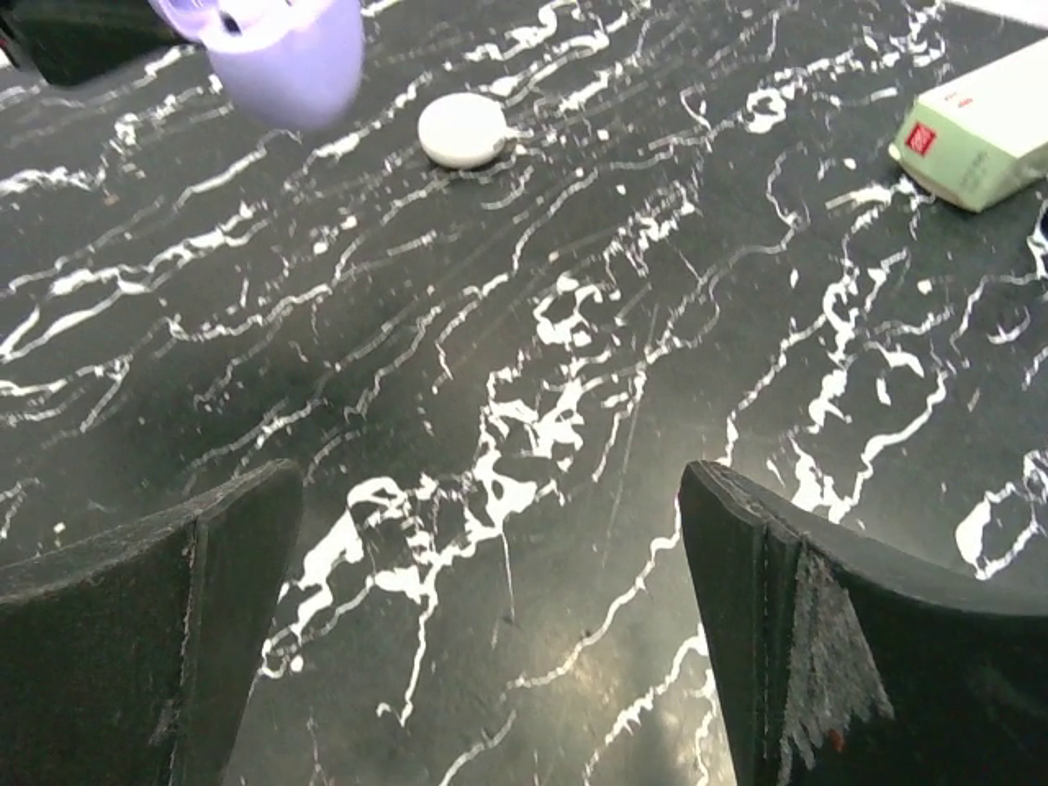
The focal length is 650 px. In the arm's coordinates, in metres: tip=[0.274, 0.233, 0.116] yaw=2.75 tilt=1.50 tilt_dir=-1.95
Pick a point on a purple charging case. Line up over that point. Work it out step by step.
Purple charging case: at (285, 58)
Where the gripper would land: (520, 606)
Gap right in the picture ≈ -0.045 m
Gap up in the picture ≈ 0.082 m
Picture right, in the arm's axes = (cos(yaw), sin(yaw)) = (cos(2.75), sin(2.75)) = (-0.924, 0.382)
Picture up, in the arm's axes = (-sin(yaw), cos(yaw)) = (-0.382, -0.924)
Move = gap right × picture right + gap up × picture up = -0.045 × (-0.924, 0.382) + 0.082 × (-0.382, -0.924) = (0.010, -0.093) m
New position = tip + move = (0.274, 0.233) + (0.010, -0.093) = (0.284, 0.140) m
Distance to move = √(0.010² + (-0.093)²) = 0.094 m
Lined up before moving (within 0.02 m)? 0.094 ≥ 0.02, so no
